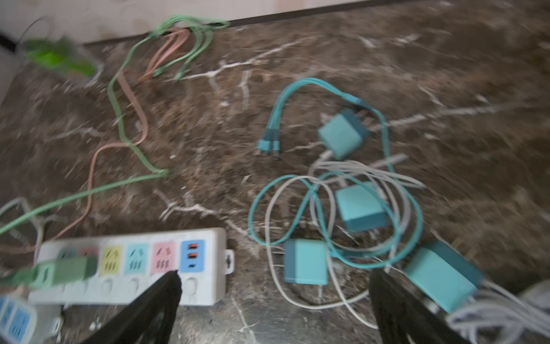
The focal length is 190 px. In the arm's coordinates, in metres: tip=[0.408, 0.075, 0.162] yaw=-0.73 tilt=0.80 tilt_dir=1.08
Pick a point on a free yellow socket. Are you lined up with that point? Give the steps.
Free yellow socket: pixel (111, 252)
Spot straight below the gripper: (301, 257)
Offset right in the picture: about -0.258 m
Offset up in the picture: about -0.001 m
Picture right, in the arm's axes = (cos(yaw), sin(yaw)) = (cos(-0.73), sin(-0.73)) = (0.745, -0.667)
Picture up, in the arm's axes = (-sin(yaw), cos(yaw)) = (0.667, 0.745)
Move = offset right * picture right + offset up * picture up = -0.258 * (0.745, -0.667) + (-0.001) * (0.667, 0.745) = (-0.193, 0.171) m
Target = tip + move = (0.408, 0.075) + (-0.193, 0.171) = (0.215, 0.246) m
Distance to move = sqrt((-0.193)^2 + 0.171^2) = 0.258 m
Lined up (within 0.02 m)? 0.258 >= 0.02, so no
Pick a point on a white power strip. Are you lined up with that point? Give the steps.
White power strip: pixel (136, 258)
Spot straight below the gripper: (301, 257)
Offset right in the picture: about -0.214 m
Offset up in the picture: about -0.007 m
Picture right, in the arm's axes = (cos(yaw), sin(yaw)) = (cos(-0.73), sin(-0.73)) = (0.745, -0.667)
Picture up, in the arm's axes = (-sin(yaw), cos(yaw)) = (0.667, 0.745)
Move = offset right * picture right + offset up * picture up = -0.214 * (0.745, -0.667) + (-0.007) * (0.667, 0.745) = (-0.164, 0.138) m
Target = tip + move = (0.408, 0.075) + (-0.164, 0.138) = (0.244, 0.213) m
Distance to move = sqrt((-0.164)^2 + 0.138^2) = 0.214 m
Lined up (within 0.02 m)? 0.214 >= 0.02, so no
